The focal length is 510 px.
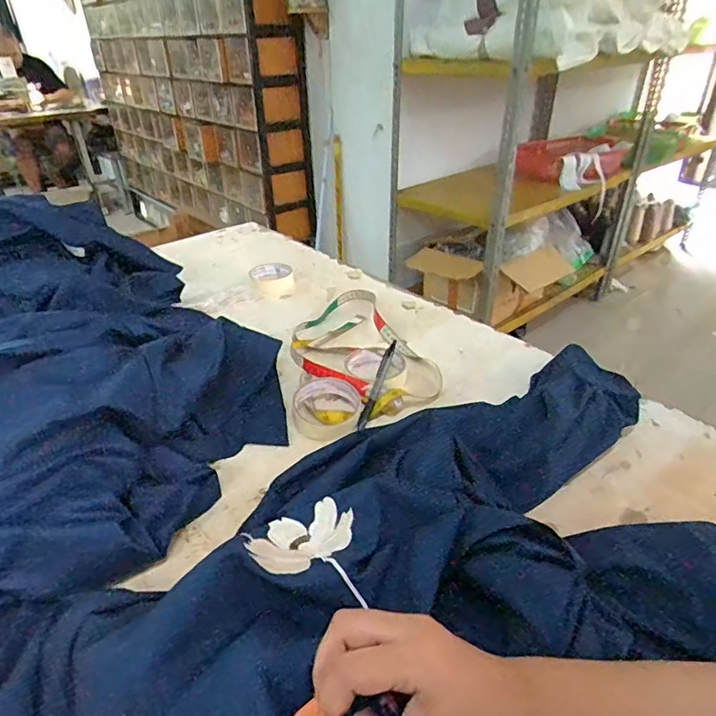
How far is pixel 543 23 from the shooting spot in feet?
4.540

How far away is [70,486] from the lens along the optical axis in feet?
1.468

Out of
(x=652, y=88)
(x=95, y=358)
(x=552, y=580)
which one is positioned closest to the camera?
(x=552, y=580)

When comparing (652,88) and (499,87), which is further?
(652,88)

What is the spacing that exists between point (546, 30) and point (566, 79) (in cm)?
69.2

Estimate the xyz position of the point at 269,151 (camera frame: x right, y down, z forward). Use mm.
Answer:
(-374, -870, 2149)

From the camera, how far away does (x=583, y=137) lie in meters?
2.202

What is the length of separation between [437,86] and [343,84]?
0.429 m

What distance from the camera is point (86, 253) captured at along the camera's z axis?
838 millimetres

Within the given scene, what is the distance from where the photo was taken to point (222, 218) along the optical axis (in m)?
2.633

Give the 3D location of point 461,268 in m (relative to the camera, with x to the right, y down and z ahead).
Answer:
(0.362, -0.314, 1.789)

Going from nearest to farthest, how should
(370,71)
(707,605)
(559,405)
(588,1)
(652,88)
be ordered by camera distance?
(707,605), (559,405), (588,1), (370,71), (652,88)

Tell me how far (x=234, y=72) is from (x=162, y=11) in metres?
0.614

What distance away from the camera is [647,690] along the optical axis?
29.8 centimetres

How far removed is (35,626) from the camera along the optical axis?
389mm

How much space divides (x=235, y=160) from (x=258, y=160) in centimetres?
16.4

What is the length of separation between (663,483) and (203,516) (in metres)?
0.467

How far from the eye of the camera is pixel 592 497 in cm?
51.3

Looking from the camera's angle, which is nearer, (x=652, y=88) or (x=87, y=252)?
(x=87, y=252)

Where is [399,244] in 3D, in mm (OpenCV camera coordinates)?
(162, -448, 2021)

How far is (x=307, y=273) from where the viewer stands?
1.004 meters

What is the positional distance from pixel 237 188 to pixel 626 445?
220.6 centimetres

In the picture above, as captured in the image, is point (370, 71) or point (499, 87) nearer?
point (499, 87)
